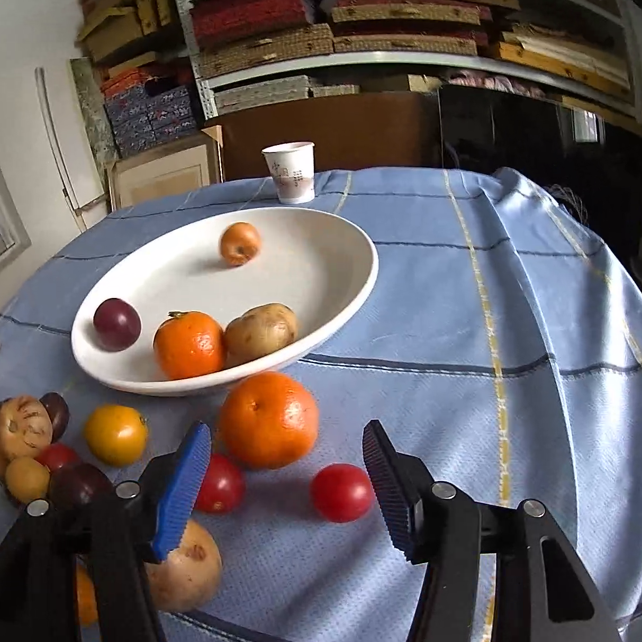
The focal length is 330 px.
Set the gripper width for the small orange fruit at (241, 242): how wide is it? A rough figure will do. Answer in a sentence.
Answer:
Edge to edge, the small orange fruit at (241, 242) spans 0.04 m.
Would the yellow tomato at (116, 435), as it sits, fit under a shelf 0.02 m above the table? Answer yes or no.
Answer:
No
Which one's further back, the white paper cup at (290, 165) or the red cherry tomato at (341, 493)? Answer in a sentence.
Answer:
Checking the white paper cup at (290, 165) against the red cherry tomato at (341, 493), the farther from the camera turns out to be the white paper cup.
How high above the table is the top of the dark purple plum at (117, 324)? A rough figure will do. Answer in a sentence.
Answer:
Measured up from the table, the highest point of the dark purple plum at (117, 324) is at 0.05 m.
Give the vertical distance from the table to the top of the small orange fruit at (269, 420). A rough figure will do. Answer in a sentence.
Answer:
The top of the small orange fruit at (269, 420) is 0.04 m above the table.
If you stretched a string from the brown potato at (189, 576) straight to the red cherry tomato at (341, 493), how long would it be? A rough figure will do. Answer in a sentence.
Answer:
Measured in 3D, the distance from the brown potato at (189, 576) to the red cherry tomato at (341, 493) is 0.07 m.
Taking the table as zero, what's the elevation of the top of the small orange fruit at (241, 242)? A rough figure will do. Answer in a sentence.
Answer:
Measured up from the table, the highest point of the small orange fruit at (241, 242) is at 0.04 m.
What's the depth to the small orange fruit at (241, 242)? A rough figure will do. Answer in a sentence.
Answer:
The photo places the small orange fruit at (241, 242) at a depth of 0.29 m.
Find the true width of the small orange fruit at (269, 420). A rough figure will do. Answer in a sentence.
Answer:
The real width of the small orange fruit at (269, 420) is roughly 0.05 m.
